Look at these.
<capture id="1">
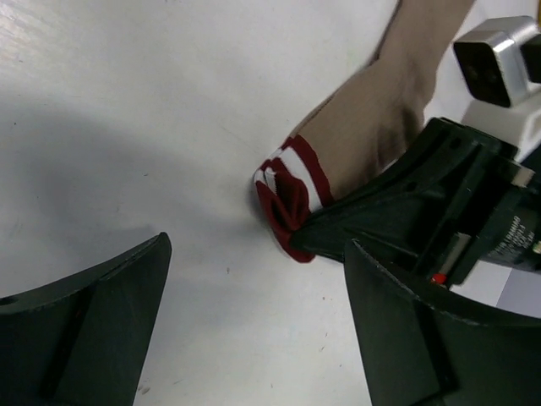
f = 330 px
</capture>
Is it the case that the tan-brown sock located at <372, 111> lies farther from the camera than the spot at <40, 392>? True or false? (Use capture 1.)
true
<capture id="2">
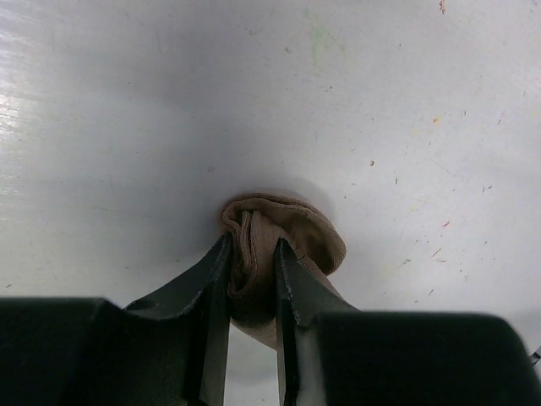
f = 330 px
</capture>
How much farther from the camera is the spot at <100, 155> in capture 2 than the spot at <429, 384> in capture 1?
5 cm
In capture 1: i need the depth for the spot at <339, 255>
22 cm
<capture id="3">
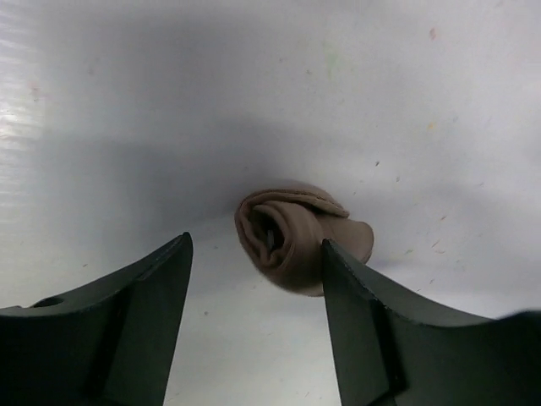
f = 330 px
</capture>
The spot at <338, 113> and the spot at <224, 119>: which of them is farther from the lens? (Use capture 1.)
the spot at <338, 113>
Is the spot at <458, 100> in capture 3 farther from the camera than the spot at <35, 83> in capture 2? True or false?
true
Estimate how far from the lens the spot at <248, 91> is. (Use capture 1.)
18 cm
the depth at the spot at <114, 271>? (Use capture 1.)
10 cm
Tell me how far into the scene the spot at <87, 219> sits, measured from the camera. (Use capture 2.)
13 cm
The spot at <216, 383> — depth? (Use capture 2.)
9 cm
